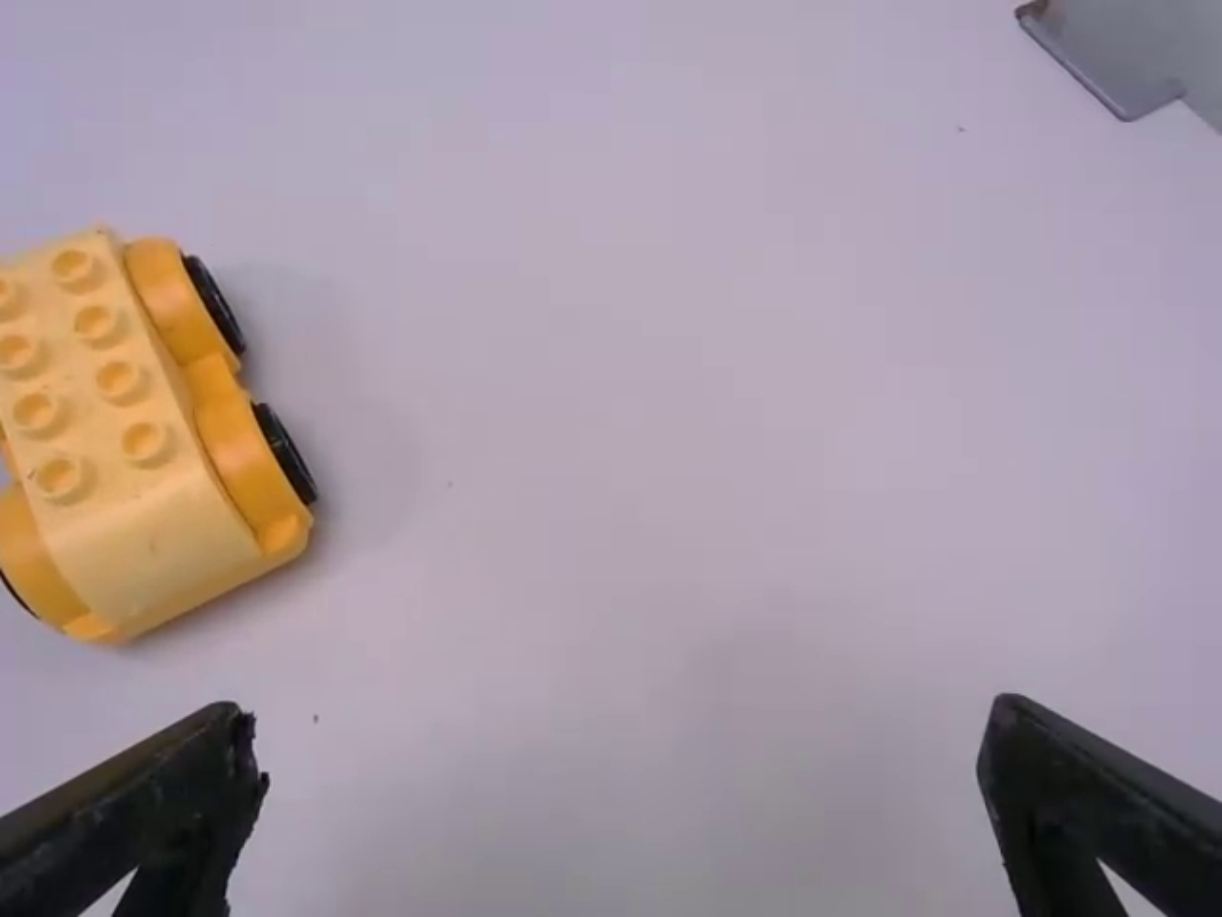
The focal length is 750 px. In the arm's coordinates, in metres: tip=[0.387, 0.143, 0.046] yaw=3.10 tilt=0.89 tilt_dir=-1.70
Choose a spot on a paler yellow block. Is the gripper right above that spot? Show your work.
Paler yellow block: at (159, 491)
Spot straight below the gripper: (581, 771)
Gap right in the picture ≈ -0.086 m
Gap up in the picture ≈ 0.049 m
Picture right, in the arm's axes = (cos(yaw), sin(yaw)) = (cos(3.10), sin(3.10)) = (-0.999, 0.042)
Picture up, in the arm's axes = (-sin(yaw), cos(yaw)) = (-0.042, -0.999)
Move = gap right × picture right + gap up × picture up = -0.086 × (-0.999, 0.042) + 0.049 × (-0.042, -0.999) = (0.084, -0.053) m
Target = tip + move = (0.387, 0.143) + (0.084, -0.053) = (0.471, 0.090) m
Length of the move = √(0.084² + (-0.053)²) = 0.099 m
Lined up (within 0.02 m)? 0.099 ≥ 0.02, so no
